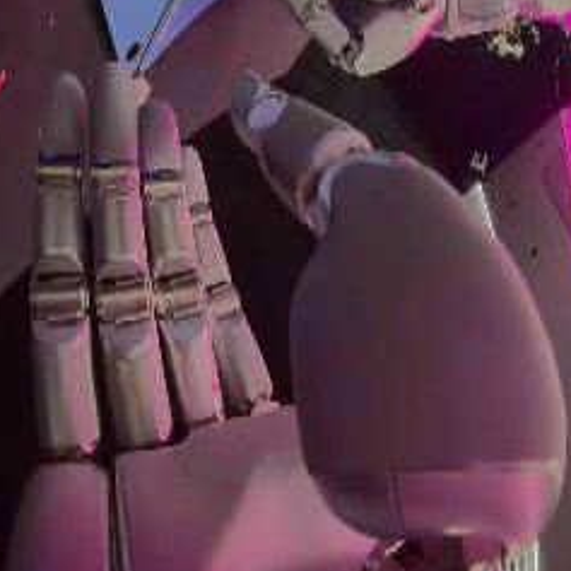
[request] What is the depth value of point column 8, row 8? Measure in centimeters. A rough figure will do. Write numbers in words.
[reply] nine centimetres
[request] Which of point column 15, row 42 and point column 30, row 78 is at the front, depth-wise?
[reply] point column 15, row 42
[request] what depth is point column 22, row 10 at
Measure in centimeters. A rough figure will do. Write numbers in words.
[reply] ten centimetres
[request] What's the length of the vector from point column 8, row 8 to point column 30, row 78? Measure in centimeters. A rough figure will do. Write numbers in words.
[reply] five centimetres
